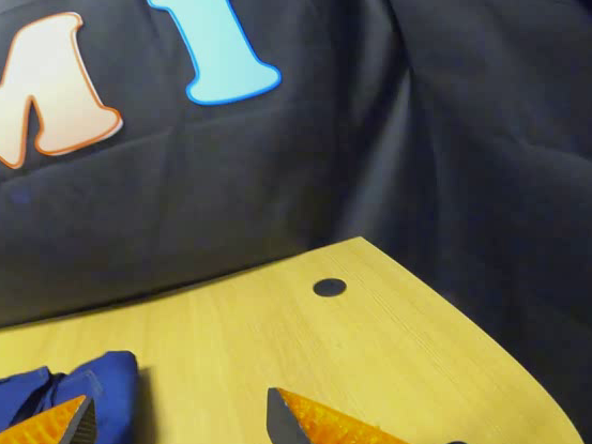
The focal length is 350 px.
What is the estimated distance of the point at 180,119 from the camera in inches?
20.53

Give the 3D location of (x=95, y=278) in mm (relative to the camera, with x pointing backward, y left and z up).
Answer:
(-532, 356, -115)

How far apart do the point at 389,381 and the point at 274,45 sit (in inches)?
24.35

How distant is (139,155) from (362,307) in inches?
17.50

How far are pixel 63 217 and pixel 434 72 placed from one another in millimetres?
825

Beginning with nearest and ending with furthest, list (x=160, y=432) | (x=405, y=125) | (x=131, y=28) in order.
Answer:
(x=160, y=432)
(x=131, y=28)
(x=405, y=125)

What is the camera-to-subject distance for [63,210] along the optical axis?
47.5 centimetres

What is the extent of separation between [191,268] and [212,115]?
31.7 centimetres

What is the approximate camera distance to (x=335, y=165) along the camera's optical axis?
678 mm

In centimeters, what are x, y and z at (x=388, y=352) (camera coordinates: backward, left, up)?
(-40.4, -13.1, -18.0)

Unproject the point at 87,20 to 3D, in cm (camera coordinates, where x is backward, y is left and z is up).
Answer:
(-40.1, 29.9, 40.3)

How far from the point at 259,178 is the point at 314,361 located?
0.361m

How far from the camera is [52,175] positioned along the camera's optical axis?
45.2 centimetres

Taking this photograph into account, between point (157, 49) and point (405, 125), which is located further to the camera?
point (405, 125)

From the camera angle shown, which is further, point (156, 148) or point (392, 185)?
point (392, 185)

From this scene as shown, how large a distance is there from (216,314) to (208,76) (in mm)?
453

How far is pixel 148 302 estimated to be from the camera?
0.569m

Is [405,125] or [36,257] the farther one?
[405,125]

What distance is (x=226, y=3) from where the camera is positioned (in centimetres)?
49.2

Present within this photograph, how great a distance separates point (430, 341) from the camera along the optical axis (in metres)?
0.407

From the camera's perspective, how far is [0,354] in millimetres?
404

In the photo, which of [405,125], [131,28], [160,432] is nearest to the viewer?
[160,432]

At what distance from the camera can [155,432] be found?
0.972 ft
